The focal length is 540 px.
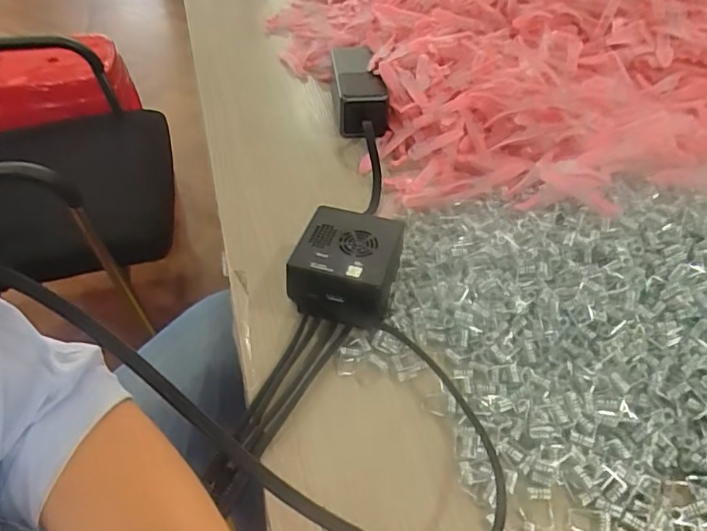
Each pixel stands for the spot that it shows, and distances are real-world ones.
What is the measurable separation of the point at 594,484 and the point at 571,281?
14.4 centimetres

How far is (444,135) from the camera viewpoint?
549 millimetres

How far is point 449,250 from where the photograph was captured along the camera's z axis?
0.450 m

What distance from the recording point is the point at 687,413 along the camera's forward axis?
0.342 m

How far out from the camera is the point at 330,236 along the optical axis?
0.417m

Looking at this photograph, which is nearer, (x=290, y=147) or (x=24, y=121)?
(x=290, y=147)

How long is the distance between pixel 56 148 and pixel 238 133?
33.66 inches

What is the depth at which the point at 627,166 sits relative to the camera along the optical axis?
0.471 meters

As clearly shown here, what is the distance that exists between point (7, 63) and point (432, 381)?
147.2 centimetres

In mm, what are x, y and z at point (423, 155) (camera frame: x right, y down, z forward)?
(72, -113, 558)

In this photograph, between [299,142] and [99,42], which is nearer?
[299,142]

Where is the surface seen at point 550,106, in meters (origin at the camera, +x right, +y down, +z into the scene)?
(0.194, -0.156, 0.534)

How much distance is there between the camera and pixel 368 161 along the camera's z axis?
22.74 inches

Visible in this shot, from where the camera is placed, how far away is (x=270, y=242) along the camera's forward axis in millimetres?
483

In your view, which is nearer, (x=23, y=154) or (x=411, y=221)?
(x=411, y=221)

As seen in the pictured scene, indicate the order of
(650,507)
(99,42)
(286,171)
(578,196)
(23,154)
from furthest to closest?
(99,42) → (23,154) → (286,171) → (578,196) → (650,507)

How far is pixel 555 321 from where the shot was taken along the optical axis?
0.390 meters

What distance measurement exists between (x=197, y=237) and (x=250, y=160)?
1120 mm

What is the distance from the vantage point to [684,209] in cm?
42.2

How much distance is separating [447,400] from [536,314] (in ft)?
0.312

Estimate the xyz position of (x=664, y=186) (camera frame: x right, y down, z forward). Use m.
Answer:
(0.258, -0.065, 0.453)

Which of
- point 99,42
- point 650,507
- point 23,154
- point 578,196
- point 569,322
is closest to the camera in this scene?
point 650,507

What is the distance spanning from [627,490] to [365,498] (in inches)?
6.04
